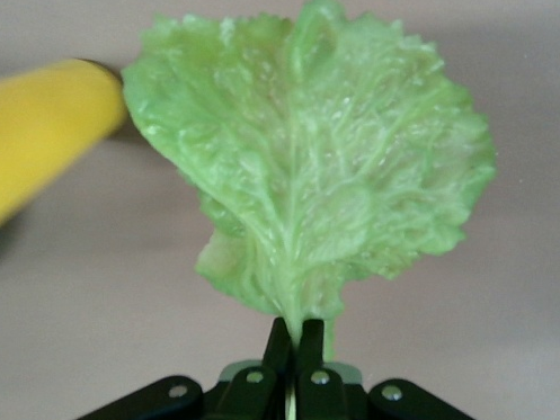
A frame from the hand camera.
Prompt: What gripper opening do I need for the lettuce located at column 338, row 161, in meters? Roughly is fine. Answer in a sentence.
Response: The span of the lettuce located at column 338, row 161 from edge to edge is 0.08 m.

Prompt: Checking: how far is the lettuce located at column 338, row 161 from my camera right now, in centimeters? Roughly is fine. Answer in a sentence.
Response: Along the camera's viewing axis, the lettuce located at column 338, row 161 is 13 cm out.

